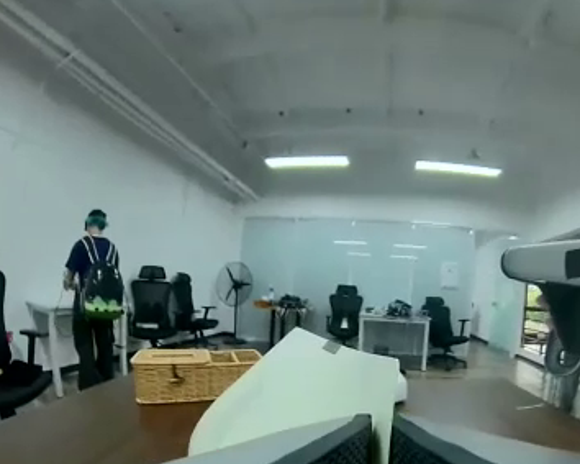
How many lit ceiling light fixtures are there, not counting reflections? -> Two light fixtures.
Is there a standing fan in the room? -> Yes, there is a standing fan in the room.
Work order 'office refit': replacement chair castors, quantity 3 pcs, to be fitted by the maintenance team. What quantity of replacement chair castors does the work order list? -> The work order lists 3 pcs of replacement chair castors.
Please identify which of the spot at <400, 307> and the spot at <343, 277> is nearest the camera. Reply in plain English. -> The spot at <400, 307> is closer to the camera.
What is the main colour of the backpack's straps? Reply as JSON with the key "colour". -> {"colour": "white"}
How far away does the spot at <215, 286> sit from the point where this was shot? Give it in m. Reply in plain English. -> Close to 4.5 meters.
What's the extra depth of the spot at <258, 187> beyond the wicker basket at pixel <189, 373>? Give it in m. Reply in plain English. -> By about 4.7 meters.
